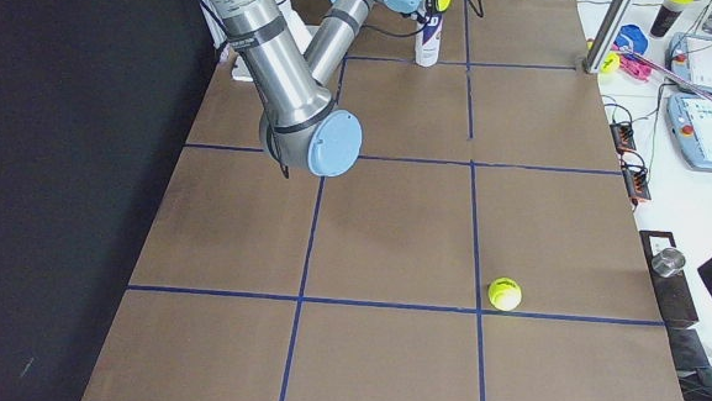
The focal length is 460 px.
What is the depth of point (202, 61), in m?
1.58
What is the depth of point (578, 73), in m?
1.43
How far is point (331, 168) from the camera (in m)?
0.78
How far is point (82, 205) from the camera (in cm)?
99.1
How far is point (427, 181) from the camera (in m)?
1.20
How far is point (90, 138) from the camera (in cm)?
99.8
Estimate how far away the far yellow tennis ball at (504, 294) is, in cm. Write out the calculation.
Real size ≈ 6.8 cm
Endpoints: (493, 282), (515, 305)
Size in the image = sqrt((515 - 493)^2 + (305 - 282)^2) = 32 px
Distance from the camera = focal length * real size / size in the image = 460 * 6.8 / 32 = 97.8 cm
